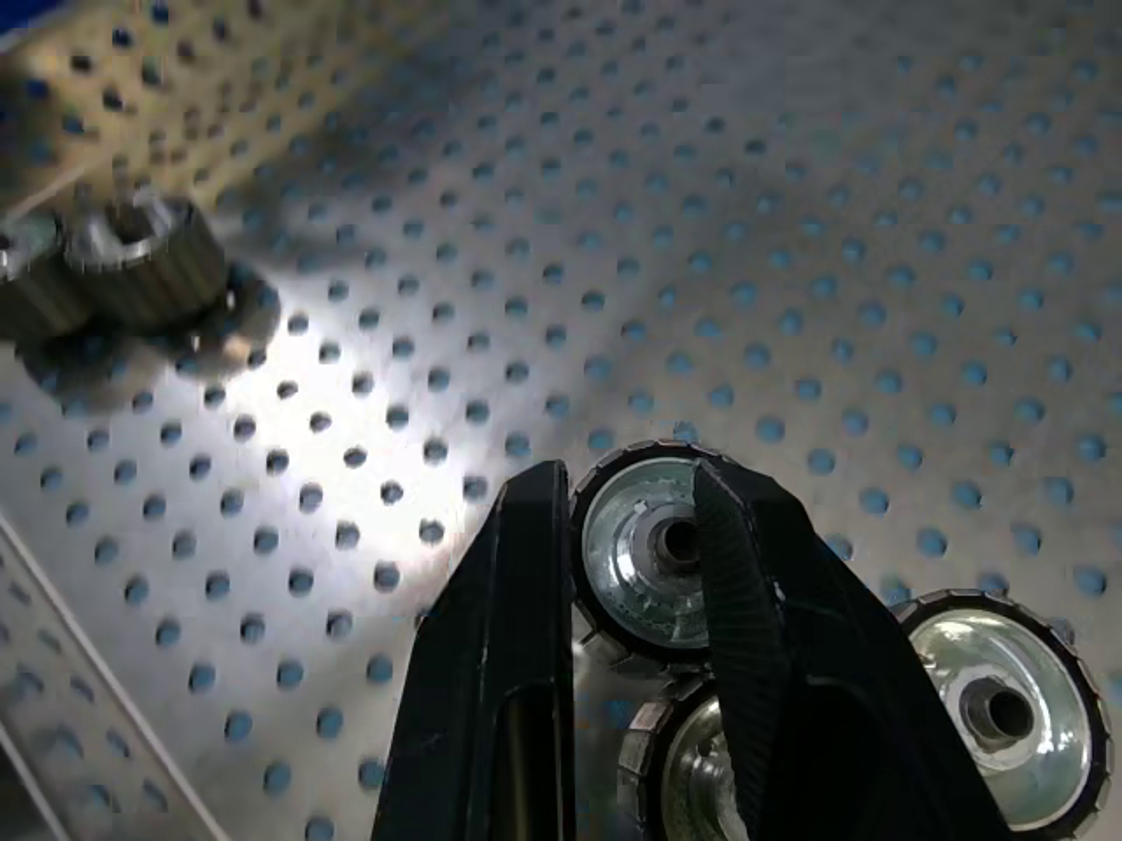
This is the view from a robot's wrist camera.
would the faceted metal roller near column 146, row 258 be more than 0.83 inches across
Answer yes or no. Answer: Yes
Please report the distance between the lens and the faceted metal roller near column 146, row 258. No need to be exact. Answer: The camera is 18 centimeters from the faceted metal roller near column 146, row 258.
